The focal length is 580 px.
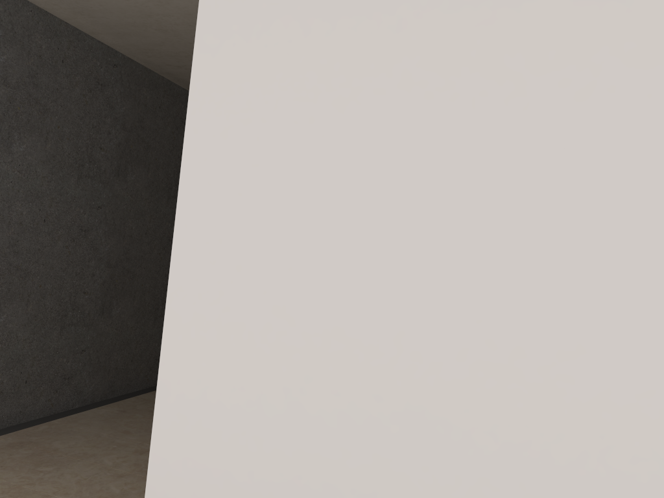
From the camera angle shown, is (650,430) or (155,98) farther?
(155,98)

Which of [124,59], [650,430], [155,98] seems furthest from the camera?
[155,98]

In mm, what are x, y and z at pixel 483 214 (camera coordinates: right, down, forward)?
(393, -90, 1493)

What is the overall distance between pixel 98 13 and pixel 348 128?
2.51 m

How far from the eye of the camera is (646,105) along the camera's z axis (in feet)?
4.53

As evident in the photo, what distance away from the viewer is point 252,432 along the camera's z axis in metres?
1.67

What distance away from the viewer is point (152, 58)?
411 cm

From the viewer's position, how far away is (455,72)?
1535 millimetres

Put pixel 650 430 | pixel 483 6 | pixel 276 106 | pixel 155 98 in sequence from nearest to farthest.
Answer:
pixel 650 430 < pixel 483 6 < pixel 276 106 < pixel 155 98

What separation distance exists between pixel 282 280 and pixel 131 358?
3246 mm

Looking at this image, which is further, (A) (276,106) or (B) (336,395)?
(A) (276,106)

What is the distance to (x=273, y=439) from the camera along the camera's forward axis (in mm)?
1646

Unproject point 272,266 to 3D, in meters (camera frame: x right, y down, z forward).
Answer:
(-0.17, 0.05, 1.68)

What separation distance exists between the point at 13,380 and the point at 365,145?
2.93 metres

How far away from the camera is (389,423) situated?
1542 mm

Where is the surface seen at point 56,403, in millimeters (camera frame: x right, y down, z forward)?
(-1816, 1020, 3794)

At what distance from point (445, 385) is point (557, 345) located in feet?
0.98

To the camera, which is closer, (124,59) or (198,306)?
(198,306)

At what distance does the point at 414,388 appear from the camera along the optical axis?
1.52 meters

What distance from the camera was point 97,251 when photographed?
403cm

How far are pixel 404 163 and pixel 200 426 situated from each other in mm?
980

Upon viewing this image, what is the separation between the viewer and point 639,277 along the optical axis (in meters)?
1.37

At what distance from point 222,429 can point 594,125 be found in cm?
132
